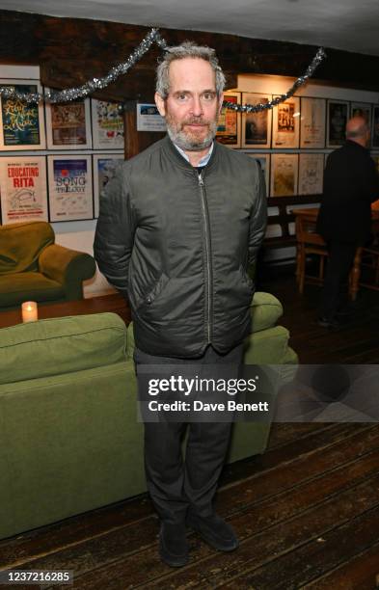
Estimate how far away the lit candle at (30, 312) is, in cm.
325.2
